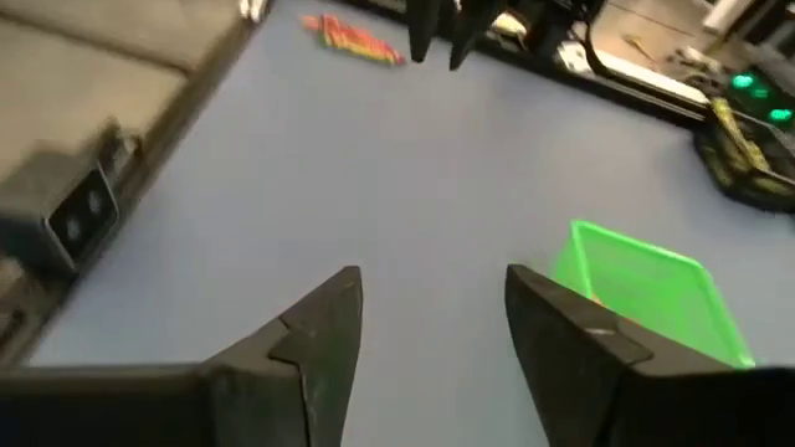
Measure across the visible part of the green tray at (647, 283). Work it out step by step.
Actual size ≈ 12.1 cm
Opposite edges: (566, 247), (733, 322)
Size in the image = √((733 − 566)² + (322 − 247)²) = 183 px
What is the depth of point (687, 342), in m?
0.285
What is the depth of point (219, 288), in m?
0.234
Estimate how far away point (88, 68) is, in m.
1.315
